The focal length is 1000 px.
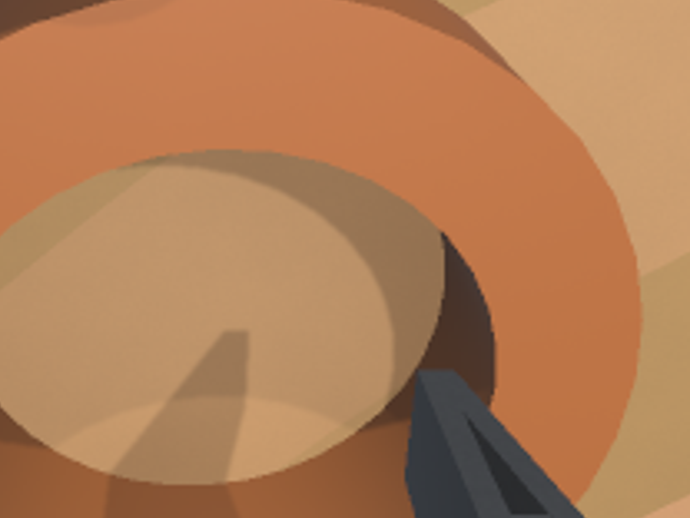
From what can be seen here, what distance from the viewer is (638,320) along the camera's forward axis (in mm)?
141

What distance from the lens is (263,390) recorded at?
167 millimetres

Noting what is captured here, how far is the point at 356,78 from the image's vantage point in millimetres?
114

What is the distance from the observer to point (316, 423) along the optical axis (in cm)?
17.3

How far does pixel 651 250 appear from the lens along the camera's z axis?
166 mm

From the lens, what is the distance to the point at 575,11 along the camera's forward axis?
142 mm

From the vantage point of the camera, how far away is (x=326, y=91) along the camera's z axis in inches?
4.50

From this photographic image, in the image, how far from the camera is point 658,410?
185 millimetres
